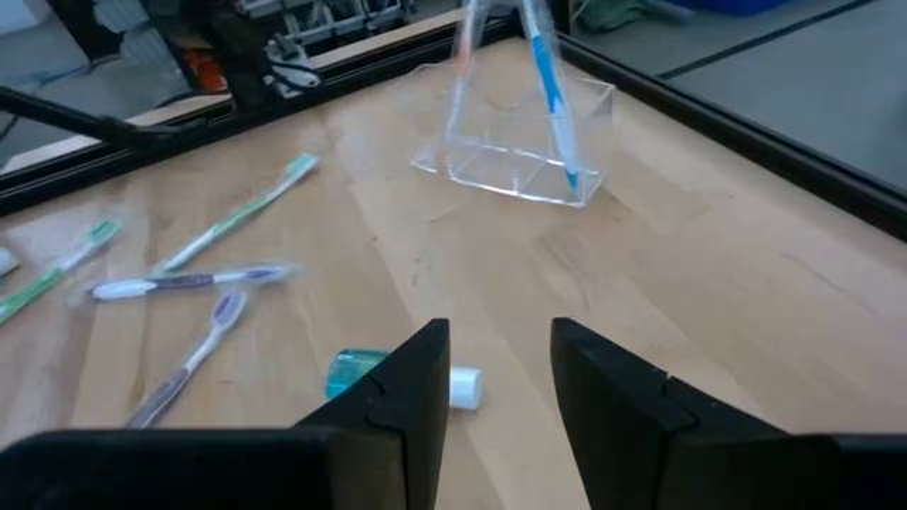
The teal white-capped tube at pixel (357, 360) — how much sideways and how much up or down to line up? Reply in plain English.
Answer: 69 mm to the left and 99 mm down, then it's aligned.
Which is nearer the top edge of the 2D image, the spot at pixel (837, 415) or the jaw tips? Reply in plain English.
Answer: The jaw tips are nearer the top of the 2D image than the spot at pixel (837, 415).
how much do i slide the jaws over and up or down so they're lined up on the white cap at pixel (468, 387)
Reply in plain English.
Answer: Correction is 4 mm to the left and 99 mm down.
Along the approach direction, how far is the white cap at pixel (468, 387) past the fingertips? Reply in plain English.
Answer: About 114 mm, forward only.
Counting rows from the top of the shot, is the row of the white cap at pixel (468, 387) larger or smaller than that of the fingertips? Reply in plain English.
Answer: The row number is larger for the white cap at pixel (468, 387).
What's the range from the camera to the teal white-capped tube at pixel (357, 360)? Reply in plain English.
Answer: The depth is 274 mm.
